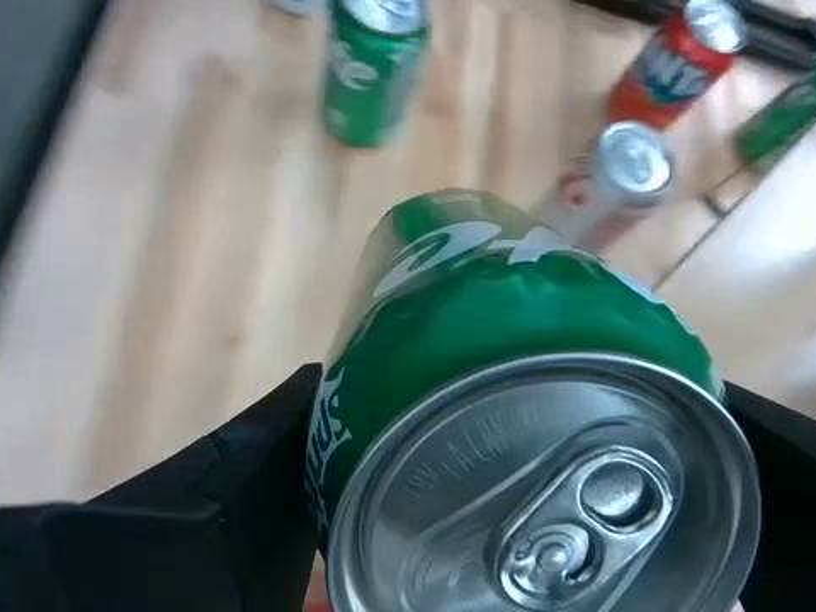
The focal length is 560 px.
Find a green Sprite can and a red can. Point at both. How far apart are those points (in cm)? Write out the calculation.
Green Sprite can: at (532, 473), depth ≈ 6.4 cm
Red can: at (684, 60), depth ≈ 43.0 cm
Difference across the image ≈ 26.2 cm
Depth difference = 43.0 - 6.4 = 36.6 cm
Distance = sqrt(difference across the image^2 + depth difference^2) = sqrt(26.2^2 + 36.6^2) = 45.0 cm
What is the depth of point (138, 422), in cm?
32.8
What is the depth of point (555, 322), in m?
0.065
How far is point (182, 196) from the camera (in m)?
0.381
